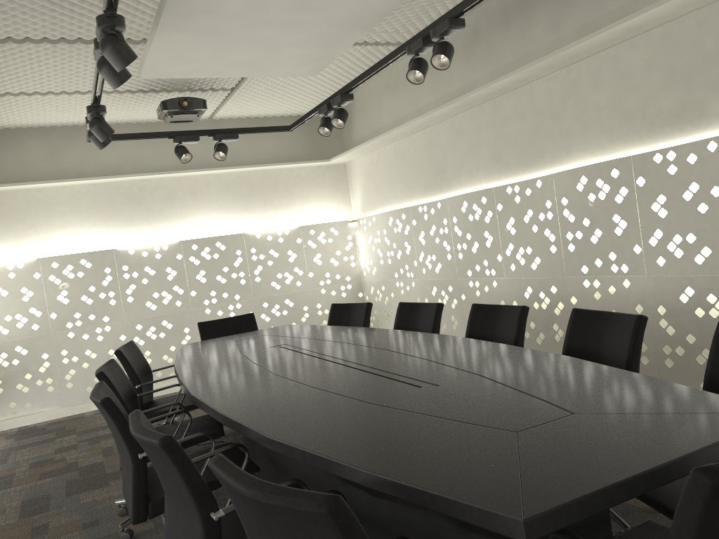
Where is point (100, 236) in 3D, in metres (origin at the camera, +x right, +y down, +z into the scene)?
(-2.35, -0.30, 5.64)

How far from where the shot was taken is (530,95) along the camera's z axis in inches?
159

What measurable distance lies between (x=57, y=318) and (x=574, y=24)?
4606 millimetres

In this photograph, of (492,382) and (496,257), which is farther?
(496,257)

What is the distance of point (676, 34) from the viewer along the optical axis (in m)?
3.07

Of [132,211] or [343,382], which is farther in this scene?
[132,211]

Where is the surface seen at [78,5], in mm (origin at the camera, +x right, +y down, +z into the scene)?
(-1380, -1298, 3056)

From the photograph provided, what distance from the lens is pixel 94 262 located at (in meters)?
5.47

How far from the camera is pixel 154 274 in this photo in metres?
5.70

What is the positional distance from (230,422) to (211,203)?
4366 millimetres

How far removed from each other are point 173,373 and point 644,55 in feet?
15.4

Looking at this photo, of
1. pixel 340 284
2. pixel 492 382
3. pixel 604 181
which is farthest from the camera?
pixel 340 284

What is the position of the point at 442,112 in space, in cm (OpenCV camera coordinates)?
(61, -116, 461)

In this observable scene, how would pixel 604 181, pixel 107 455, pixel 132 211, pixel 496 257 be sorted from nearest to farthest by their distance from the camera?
1. pixel 604 181
2. pixel 107 455
3. pixel 496 257
4. pixel 132 211

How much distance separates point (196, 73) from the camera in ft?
10.7

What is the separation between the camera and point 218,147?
444cm

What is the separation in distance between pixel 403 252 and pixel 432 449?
4334mm

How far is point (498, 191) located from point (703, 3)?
1.75 metres

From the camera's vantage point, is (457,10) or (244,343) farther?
(244,343)

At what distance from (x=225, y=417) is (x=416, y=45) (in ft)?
6.34

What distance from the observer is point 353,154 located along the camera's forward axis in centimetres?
607

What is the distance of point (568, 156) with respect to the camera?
3826 mm

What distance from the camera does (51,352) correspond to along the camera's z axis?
5322mm
